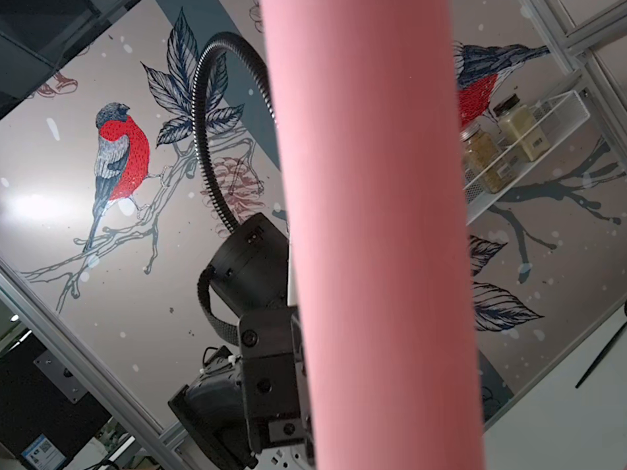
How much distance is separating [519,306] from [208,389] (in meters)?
0.666

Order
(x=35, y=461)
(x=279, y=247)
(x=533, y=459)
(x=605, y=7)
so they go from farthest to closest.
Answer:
(x=35, y=461) → (x=605, y=7) → (x=533, y=459) → (x=279, y=247)

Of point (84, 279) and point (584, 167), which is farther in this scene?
point (584, 167)

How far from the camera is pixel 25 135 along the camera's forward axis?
78.3cm

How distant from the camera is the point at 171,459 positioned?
795mm

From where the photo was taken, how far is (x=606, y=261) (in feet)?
2.912

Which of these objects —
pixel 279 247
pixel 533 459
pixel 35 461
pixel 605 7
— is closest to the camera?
pixel 279 247

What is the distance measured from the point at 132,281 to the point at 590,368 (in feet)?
2.682

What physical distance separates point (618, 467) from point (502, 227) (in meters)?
0.435

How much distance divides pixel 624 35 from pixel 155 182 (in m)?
0.840

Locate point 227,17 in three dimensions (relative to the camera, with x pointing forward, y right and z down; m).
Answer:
(0.812, -0.148, -0.350)

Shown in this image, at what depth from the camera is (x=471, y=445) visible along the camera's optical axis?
0.058 meters

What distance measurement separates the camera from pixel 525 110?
2.449ft

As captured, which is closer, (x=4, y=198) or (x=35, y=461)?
(x=4, y=198)

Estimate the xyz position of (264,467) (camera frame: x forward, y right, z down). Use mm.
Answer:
(525, -58, 265)

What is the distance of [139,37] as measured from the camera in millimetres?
800

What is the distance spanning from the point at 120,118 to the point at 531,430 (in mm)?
861

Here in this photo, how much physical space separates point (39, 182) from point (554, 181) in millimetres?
953

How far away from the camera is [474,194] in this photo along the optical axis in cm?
77.0

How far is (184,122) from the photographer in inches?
32.08

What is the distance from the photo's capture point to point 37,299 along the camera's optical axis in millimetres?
794

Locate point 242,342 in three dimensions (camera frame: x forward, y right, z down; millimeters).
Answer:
(203, -32, 47)

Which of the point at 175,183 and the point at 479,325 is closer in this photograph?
the point at 175,183
